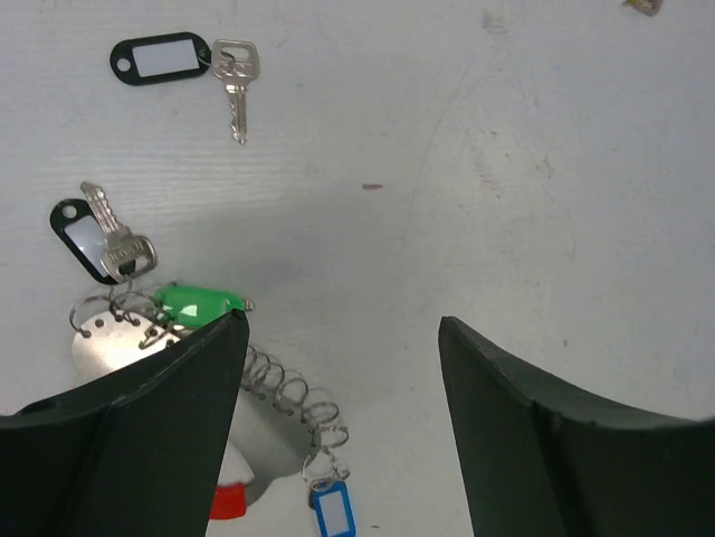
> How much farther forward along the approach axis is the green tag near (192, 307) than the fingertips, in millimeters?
52 millimeters.
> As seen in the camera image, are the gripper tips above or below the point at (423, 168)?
Below.
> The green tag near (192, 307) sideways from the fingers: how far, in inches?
3.3 inches left.
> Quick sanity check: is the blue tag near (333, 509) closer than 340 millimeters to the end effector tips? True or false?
True.
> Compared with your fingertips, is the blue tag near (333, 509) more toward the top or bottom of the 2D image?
Bottom.
